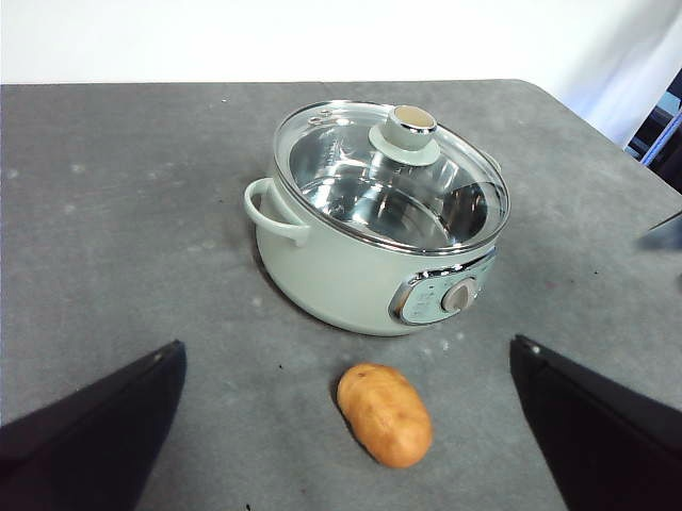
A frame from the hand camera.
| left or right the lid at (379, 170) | Right. |
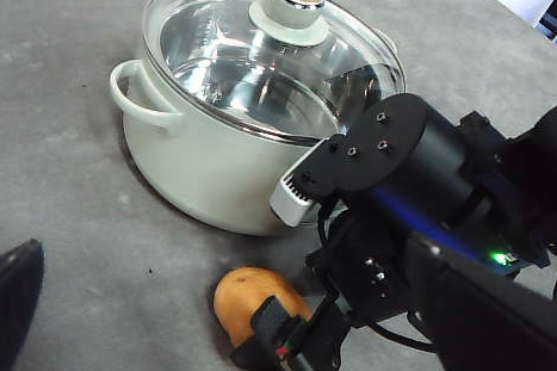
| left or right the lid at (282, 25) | Right. |
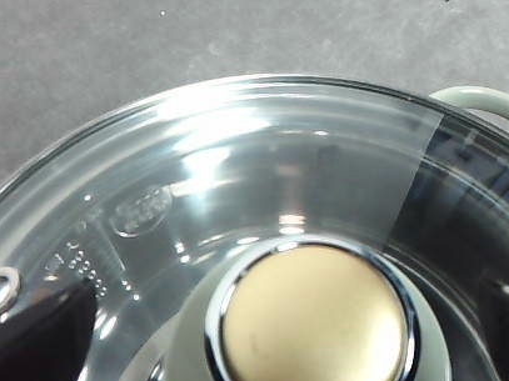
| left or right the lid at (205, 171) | Left. |
